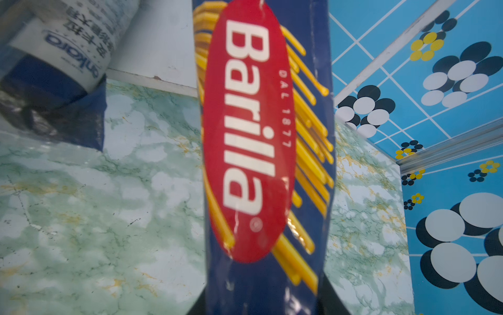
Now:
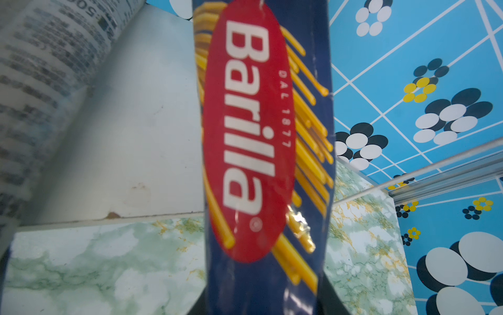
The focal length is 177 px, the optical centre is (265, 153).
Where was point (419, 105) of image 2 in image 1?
[427, 63]
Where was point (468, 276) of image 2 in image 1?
[465, 232]
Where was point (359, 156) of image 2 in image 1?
[366, 122]
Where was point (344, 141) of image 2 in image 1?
[351, 106]
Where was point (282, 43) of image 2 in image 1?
moved
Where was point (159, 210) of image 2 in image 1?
[184, 83]
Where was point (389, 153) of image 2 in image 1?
[397, 119]
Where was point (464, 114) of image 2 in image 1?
[474, 72]
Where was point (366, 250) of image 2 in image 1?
[363, 201]
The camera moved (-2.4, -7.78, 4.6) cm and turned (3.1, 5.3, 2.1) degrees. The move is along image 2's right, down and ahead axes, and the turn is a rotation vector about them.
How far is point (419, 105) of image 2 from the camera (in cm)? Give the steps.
Match in image 1: (427, 63)
Lens distortion: small, but non-square pixels can throw off triangulation
Depth ≈ 38.3 cm
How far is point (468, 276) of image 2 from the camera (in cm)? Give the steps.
Match in image 1: (465, 232)
Lens distortion: small, but non-square pixels can throw off triangulation
Depth ≈ 38.5 cm
